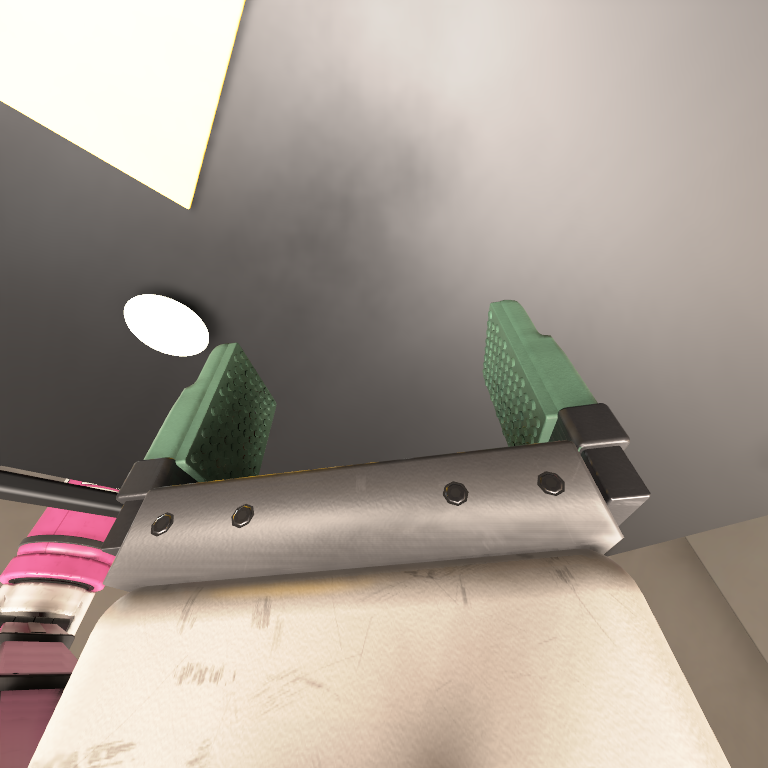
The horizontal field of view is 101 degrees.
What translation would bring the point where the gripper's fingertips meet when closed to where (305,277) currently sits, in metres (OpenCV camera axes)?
(-0.054, -0.071, 0.112)

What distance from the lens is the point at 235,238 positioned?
0.721 ft

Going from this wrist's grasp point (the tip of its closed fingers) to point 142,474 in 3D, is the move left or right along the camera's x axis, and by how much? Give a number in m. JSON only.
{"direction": "left", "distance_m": 0.057}

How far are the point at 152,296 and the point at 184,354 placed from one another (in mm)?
56

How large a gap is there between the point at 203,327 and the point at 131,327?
56mm

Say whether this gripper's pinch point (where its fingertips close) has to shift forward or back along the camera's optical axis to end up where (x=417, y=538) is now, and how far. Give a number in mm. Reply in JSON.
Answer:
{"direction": "back", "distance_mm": 74}

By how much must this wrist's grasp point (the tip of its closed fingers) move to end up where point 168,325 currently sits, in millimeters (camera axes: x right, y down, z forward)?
(-164, -36, 119)

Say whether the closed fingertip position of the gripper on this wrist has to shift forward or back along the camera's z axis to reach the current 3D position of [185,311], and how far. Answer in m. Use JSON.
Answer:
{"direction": "forward", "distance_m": 0.110}

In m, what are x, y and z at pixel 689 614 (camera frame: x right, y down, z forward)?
(1.940, 1.464, 2.009)

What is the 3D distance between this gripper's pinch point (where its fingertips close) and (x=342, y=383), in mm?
202

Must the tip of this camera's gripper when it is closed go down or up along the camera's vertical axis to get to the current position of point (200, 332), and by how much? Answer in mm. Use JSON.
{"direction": "up", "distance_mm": 31}

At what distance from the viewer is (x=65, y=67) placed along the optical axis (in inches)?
6.08

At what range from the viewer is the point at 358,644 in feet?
0.15

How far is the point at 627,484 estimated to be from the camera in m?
0.06

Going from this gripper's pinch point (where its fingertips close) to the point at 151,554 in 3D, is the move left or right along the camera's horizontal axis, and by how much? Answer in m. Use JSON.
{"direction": "left", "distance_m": 0.040}

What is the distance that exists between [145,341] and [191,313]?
0.06 metres

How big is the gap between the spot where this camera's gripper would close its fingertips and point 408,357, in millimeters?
179

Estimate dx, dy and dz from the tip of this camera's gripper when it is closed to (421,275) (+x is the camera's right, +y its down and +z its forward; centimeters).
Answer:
(3.5, -7.4, 11.4)

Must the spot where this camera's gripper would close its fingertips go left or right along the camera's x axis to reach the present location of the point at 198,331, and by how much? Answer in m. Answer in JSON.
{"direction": "left", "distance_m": 0.143}

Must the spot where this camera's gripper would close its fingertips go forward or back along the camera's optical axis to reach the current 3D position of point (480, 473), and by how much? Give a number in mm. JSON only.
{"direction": "back", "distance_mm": 68}
